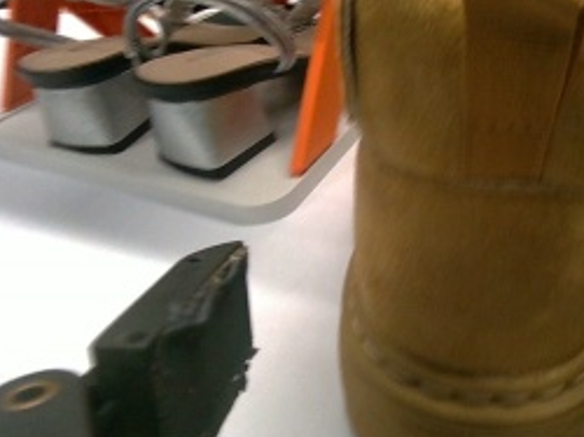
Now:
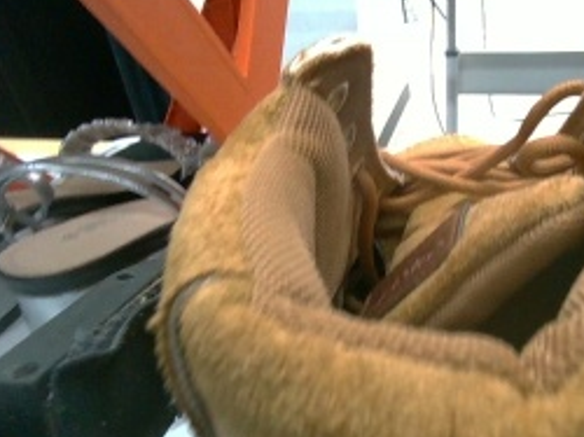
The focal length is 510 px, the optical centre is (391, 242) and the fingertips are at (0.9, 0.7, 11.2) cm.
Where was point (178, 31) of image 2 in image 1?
out of view
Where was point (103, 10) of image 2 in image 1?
out of view
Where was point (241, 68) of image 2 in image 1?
out of view
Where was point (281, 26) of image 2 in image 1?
out of view
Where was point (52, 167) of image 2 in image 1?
out of view
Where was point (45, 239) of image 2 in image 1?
[172, 60]
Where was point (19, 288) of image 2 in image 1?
[154, 94]
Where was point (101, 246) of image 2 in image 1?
[218, 67]
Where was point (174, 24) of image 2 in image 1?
out of view
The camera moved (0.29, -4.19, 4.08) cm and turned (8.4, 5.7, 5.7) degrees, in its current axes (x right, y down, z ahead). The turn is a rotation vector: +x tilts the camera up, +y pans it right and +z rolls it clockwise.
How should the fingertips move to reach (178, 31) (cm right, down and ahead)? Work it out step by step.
Match in image 1: out of view, so can't triangulate
Depth by eye ≈ 17.7 cm
Right of the camera = (x - centre x) · depth / focal length = (178 - 391) · 17.7 / 510 = -7.4 cm
Down from the camera = (y - centre y) · depth / focal length = (31 - 242) · 17.7 / 510 = -7.3 cm
From the fingertips = (right, down, depth) - fingertips = (-7.4, -7.3, 17.7) - (0.9, 0.7, 11.2) = (-8.3, -8.0, 6.5) cm
Would closing now pinch that exact spot? no
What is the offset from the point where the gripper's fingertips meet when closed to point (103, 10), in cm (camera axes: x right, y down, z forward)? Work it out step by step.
Match in image 1: out of view, so can't triangulate
Depth by eye ≈ 15.0 cm
Right of the camera ≈ -8.6 cm
Down from the camera ≈ -6.9 cm
From the fingertips = (right, down, depth) - fingertips = (-8.6, -6.9, 15.0) - (0.9, 0.7, 11.2) = (-9.5, -7.6, 3.8) cm
Would closing now pinch that exact spot? no
